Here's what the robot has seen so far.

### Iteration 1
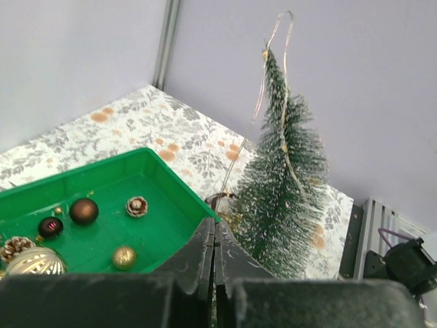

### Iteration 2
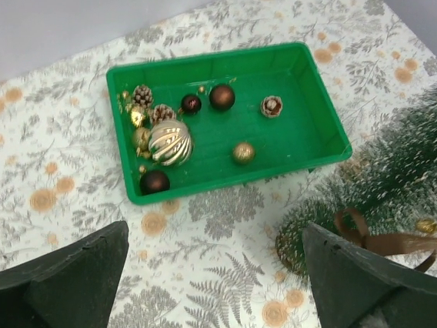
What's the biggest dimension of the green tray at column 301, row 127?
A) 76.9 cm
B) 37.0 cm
B
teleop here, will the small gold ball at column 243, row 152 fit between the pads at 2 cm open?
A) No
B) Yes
A
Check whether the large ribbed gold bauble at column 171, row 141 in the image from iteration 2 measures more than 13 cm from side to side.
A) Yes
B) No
B
